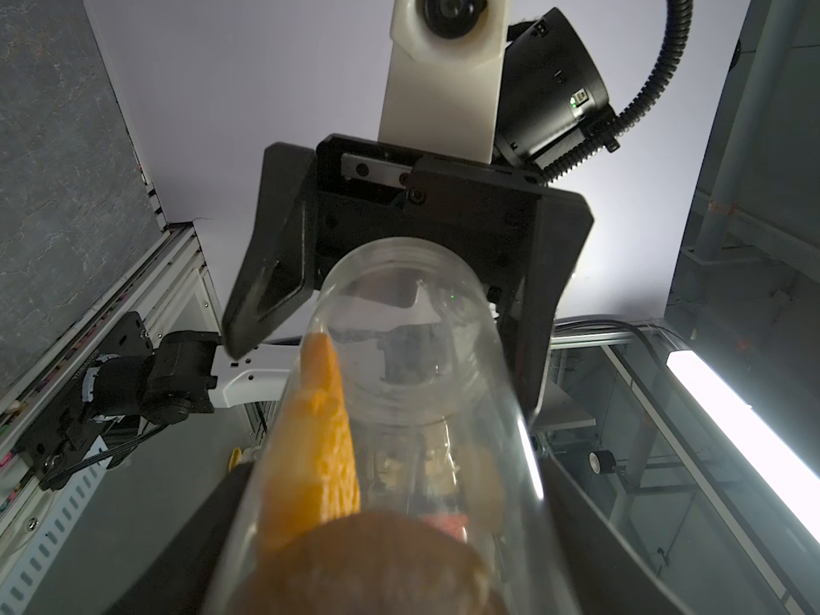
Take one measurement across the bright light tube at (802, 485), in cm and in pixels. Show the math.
Real size ≈ 5.4 cm
Edge pixels: (784, 502), (815, 474)
Apparent size = √((815 − 784)² + (502 − 474)²) = 42 px
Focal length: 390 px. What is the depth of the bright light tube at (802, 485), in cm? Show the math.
Depth = focal length × real size / apparent size = 390 × 5.4 / 42 = 50.1 cm
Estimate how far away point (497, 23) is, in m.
0.111
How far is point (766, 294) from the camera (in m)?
2.130
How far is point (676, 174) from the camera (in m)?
0.681
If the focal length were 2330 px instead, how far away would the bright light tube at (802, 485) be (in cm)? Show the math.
Depth = focal length × real size / apparent size = 2330 × 5.4 / 42 = 299.6 cm
